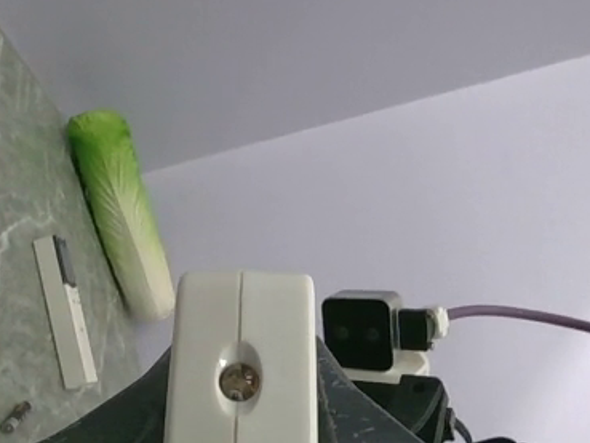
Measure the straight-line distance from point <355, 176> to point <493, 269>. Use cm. 25.7cm.
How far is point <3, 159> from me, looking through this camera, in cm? 60.9cm.
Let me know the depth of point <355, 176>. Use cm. 101.6cm.
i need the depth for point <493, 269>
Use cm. 94.2cm.
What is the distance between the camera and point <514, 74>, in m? 1.071m.
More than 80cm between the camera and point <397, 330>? No.
